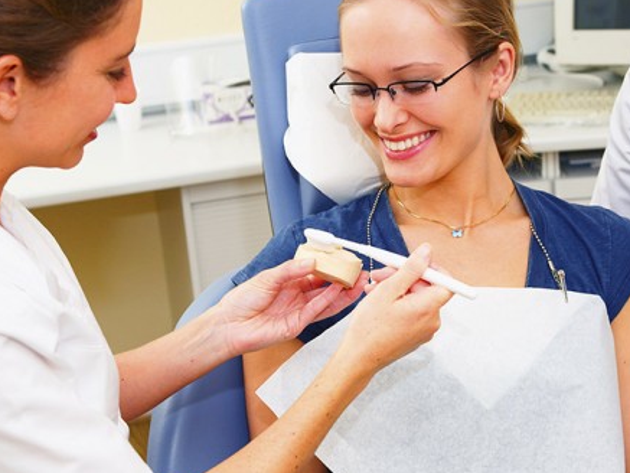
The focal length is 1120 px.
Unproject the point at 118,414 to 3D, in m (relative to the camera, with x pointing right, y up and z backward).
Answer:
(-0.20, -0.19, -1.18)

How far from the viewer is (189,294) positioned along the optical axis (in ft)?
8.68

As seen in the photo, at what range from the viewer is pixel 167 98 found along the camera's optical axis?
9.44ft

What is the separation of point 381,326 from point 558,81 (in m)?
1.89

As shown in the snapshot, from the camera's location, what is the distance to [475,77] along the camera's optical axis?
4.52 feet

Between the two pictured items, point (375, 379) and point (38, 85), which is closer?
point (38, 85)

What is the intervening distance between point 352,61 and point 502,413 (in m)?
0.46

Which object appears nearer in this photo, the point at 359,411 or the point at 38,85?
the point at 38,85

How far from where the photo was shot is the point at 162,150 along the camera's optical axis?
2.54 meters

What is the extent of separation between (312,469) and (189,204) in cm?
110

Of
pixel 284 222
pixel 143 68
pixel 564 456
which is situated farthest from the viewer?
pixel 143 68

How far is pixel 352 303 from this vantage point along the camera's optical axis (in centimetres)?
135

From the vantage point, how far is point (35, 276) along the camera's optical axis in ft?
3.46

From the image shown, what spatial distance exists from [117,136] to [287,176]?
121 cm

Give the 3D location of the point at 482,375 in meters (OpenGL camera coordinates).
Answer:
(0.20, -0.17, -1.33)

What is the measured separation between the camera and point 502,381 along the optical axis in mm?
1327

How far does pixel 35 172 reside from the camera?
2.41 meters

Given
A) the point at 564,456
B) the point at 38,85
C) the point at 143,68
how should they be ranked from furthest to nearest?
1. the point at 143,68
2. the point at 564,456
3. the point at 38,85

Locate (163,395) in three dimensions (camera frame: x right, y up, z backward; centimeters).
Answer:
(-18, -19, -132)

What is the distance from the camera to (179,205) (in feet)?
8.01

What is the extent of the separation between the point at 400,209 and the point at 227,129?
1.28 metres

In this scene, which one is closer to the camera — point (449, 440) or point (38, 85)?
point (38, 85)

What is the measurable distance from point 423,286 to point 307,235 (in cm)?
15
